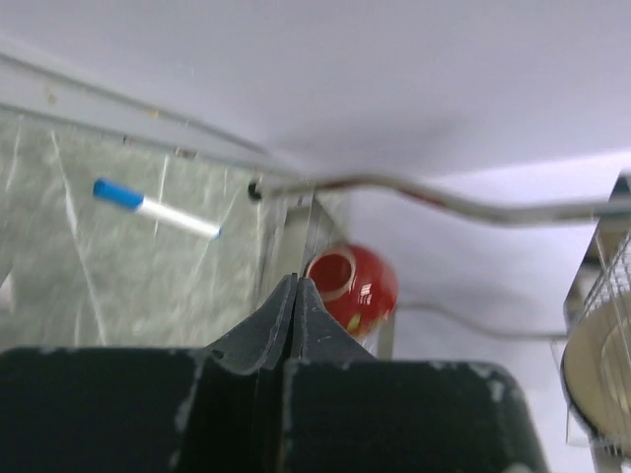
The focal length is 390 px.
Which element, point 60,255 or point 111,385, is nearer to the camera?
point 111,385

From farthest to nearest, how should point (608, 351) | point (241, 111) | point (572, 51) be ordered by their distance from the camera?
point (608, 351) > point (241, 111) > point (572, 51)

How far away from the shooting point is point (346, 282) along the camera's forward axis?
16.16 inches

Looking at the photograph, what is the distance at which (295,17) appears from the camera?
223mm

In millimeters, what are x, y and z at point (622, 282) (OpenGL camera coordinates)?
(350, -49, -434)

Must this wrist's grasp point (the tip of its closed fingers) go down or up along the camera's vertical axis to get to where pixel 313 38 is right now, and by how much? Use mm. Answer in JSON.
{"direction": "up", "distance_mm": 147}

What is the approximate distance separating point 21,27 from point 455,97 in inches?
13.40

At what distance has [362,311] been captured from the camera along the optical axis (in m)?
0.410

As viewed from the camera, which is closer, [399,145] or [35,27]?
[35,27]

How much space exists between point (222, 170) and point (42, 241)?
0.618 ft

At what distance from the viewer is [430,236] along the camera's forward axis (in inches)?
29.03

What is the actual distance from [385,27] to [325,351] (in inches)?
9.01

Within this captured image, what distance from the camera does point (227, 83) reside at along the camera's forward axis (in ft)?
1.004

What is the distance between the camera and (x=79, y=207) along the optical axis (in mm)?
235

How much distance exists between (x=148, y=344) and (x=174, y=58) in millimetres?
199

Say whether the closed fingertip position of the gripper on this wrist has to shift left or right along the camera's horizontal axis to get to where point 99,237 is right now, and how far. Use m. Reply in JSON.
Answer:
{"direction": "left", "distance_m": 0.132}

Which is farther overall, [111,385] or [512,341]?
[512,341]

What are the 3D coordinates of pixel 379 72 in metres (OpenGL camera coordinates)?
(0.052, 0.133, -0.307)

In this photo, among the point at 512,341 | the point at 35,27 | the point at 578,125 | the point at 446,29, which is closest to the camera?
the point at 35,27

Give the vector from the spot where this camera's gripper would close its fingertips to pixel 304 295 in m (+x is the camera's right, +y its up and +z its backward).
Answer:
(0.003, 0.000, 0.030)

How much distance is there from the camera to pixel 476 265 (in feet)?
2.324

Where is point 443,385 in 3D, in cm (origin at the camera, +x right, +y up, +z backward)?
(1.1, -1.2, -3.3)

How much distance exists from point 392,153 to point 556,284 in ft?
1.237

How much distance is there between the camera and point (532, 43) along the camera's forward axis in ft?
0.889

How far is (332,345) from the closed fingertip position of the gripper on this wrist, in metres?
0.068

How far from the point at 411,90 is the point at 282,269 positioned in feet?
0.717

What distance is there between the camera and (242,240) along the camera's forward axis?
39.8cm
